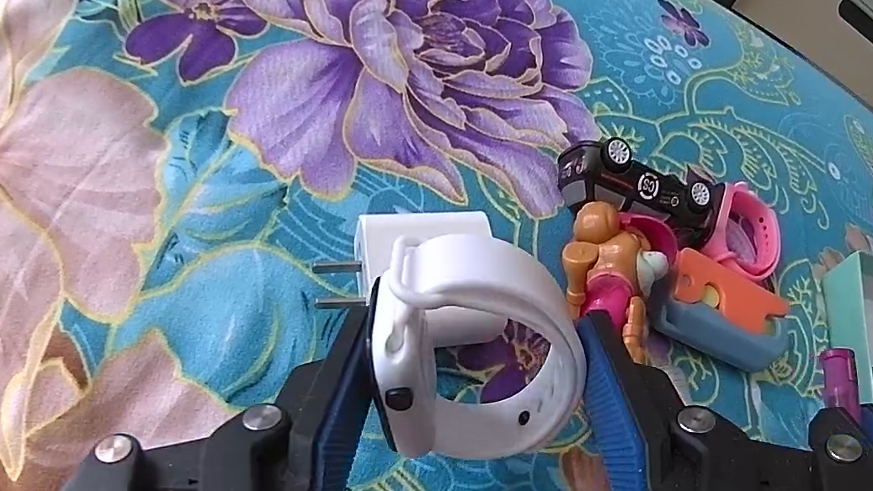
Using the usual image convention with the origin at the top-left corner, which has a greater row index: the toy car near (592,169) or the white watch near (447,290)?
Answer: the white watch
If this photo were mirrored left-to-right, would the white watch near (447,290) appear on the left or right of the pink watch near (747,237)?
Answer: right
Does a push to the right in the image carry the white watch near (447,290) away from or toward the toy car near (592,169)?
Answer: toward
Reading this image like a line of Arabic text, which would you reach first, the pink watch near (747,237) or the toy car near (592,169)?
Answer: the pink watch
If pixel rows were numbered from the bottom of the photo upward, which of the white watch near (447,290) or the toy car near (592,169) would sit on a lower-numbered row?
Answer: the white watch
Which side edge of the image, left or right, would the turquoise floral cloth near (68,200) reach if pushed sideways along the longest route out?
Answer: right
